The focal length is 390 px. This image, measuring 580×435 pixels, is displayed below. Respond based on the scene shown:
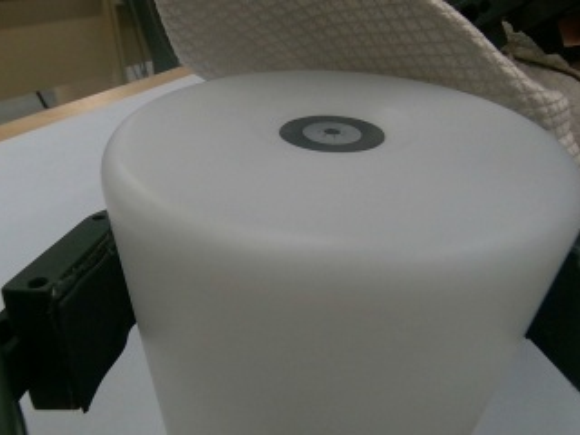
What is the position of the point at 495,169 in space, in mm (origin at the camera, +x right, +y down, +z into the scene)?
(30, -7, 58)

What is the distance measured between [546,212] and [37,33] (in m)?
1.847

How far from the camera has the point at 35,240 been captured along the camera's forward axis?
232 millimetres

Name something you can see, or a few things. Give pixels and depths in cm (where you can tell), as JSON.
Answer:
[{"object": "cup", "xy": [345, 263], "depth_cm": 4.4}, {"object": "cloth", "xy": [363, 44]}]

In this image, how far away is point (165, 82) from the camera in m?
0.542

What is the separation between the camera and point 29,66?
146.7 cm

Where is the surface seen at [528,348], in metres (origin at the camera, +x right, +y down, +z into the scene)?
(0.111, 0.061, 0.186)

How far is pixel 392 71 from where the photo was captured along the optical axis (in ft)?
0.356

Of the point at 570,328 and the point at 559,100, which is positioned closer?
the point at 570,328

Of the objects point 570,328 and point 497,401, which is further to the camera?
point 497,401

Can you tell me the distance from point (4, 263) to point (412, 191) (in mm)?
242

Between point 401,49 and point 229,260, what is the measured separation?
82 mm

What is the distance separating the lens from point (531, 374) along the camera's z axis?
0.176m

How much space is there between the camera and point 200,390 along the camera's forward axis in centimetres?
6.1

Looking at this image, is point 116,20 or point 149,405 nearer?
point 149,405

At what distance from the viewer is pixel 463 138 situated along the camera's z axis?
65 millimetres

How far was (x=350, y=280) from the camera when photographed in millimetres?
44

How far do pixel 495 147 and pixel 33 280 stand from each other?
7.9 centimetres
